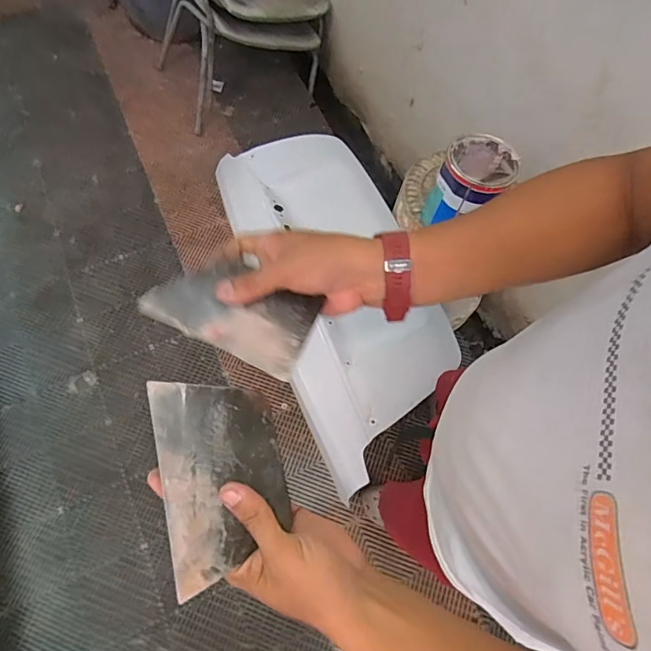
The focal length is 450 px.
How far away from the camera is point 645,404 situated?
0.804 feet

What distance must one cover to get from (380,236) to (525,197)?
121 mm

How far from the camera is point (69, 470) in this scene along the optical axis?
1419 mm

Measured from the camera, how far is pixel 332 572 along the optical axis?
31.8cm

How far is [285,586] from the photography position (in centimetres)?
31.0

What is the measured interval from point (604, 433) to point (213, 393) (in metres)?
0.269

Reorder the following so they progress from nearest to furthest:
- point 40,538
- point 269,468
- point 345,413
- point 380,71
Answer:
point 269,468 < point 345,413 < point 40,538 < point 380,71

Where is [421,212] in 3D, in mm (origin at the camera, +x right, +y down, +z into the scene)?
(244, -286, 1152)

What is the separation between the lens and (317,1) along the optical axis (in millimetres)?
1820

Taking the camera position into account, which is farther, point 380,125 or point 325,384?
point 380,125

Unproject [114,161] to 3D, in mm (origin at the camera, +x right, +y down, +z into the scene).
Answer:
(-887, -689, 1907)

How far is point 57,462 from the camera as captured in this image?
1429mm

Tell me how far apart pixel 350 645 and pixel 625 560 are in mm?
189

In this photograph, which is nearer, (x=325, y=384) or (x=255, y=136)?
(x=325, y=384)

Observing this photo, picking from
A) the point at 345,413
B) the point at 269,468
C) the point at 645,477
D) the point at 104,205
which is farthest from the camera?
the point at 104,205

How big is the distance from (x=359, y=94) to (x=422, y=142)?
1.415 ft

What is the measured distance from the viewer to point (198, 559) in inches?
12.13

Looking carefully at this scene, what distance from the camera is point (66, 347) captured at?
1585mm

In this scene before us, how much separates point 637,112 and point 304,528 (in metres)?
0.829

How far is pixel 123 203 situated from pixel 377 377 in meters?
1.328

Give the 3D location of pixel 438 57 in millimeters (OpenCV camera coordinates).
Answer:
(328, -779, 1321)

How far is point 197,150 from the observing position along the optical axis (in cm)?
193.1

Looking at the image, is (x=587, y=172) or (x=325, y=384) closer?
(x=587, y=172)
